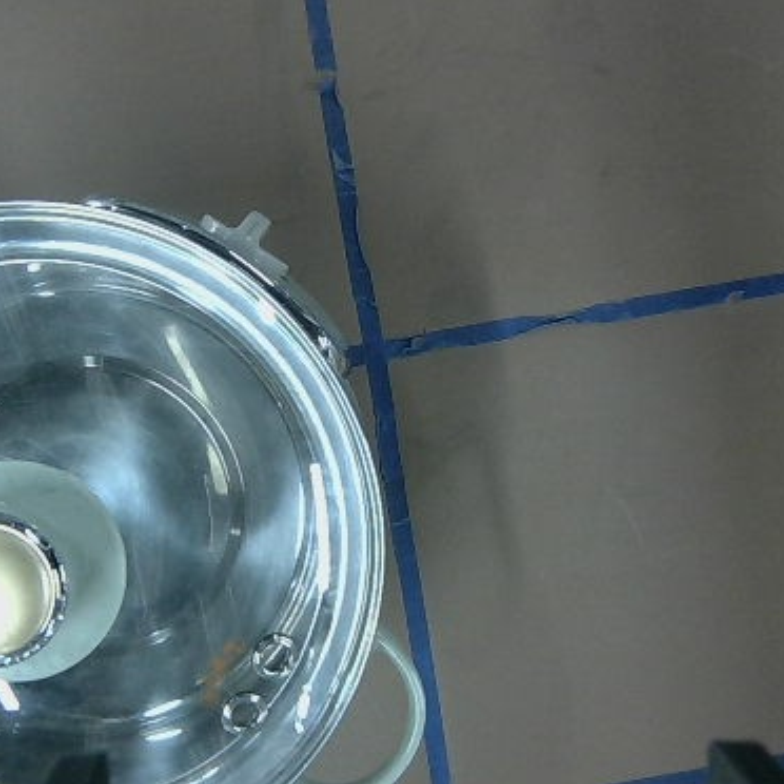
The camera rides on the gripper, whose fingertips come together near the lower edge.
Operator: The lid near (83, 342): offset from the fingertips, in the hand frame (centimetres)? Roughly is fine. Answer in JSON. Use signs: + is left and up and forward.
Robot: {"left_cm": 11, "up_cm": 7, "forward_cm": 25}
